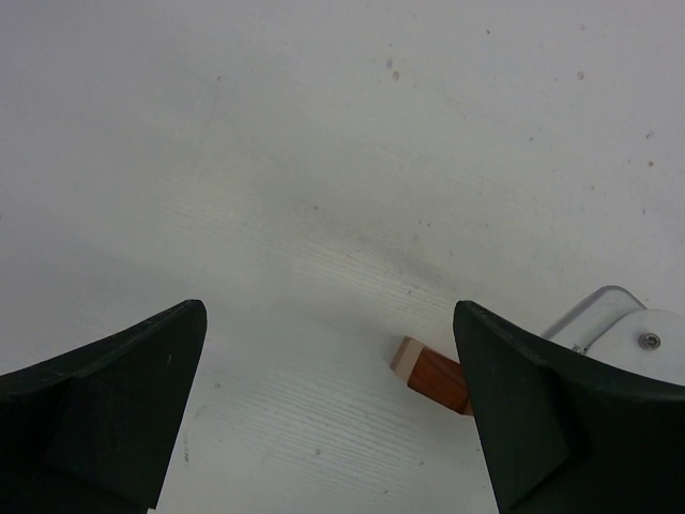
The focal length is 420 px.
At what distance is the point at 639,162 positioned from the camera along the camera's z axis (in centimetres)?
39.8

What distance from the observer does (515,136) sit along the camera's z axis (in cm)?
37.2

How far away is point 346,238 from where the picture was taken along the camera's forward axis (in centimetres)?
33.7

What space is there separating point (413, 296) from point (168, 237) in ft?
0.647

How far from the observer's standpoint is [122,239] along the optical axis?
0.304 m

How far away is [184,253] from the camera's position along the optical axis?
312 mm

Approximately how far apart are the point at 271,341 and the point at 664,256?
38.0 cm

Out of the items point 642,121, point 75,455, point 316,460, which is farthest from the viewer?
point 642,121

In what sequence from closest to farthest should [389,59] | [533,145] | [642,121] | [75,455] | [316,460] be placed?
[75,455] → [316,460] → [389,59] → [533,145] → [642,121]

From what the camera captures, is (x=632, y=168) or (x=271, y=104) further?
(x=632, y=168)

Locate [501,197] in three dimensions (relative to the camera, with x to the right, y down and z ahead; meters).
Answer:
(0.134, -0.055, 0.367)

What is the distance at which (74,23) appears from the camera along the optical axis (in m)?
0.306

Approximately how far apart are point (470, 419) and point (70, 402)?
33.4cm

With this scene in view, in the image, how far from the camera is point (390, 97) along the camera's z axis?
350 millimetres

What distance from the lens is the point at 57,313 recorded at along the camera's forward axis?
0.962 feet

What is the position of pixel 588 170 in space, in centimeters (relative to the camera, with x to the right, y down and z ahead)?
(22.3, -8.4, 38.6)

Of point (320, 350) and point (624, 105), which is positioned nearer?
point (320, 350)

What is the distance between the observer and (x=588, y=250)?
38.4cm

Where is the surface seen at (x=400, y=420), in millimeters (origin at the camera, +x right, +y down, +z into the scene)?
(42, 130, 339)

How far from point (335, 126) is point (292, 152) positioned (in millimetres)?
42

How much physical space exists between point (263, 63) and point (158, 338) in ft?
0.941

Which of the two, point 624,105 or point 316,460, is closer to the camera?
point 316,460
